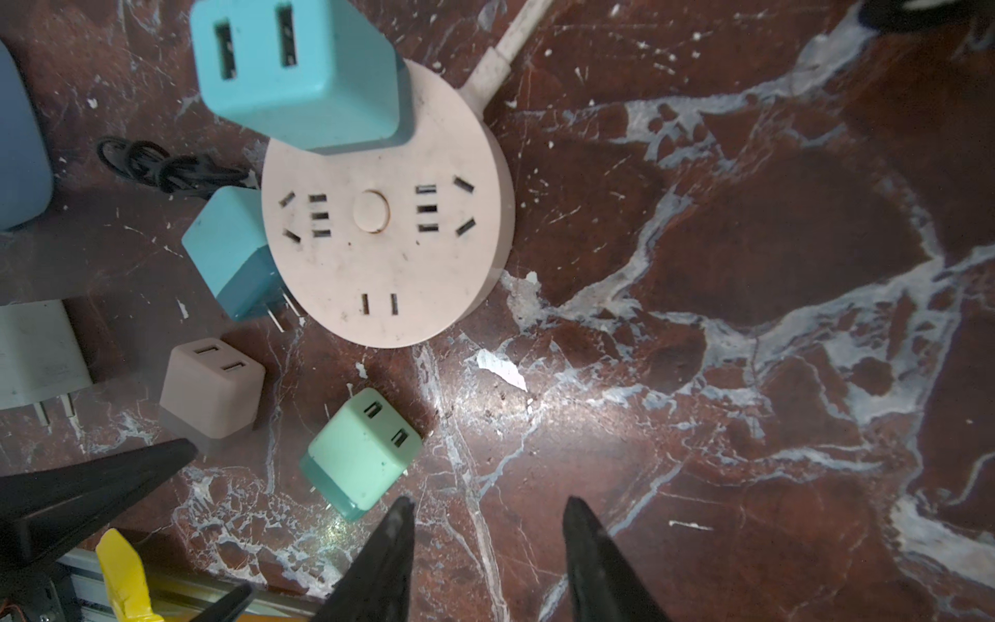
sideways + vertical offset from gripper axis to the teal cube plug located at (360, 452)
The sideways and vertical offset from the gripper's axis to the teal cube plug located at (360, 452) is 0.058 m to the left and 0.036 m down.
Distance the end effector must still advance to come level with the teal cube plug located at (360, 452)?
0.054 m in the pointing direction.
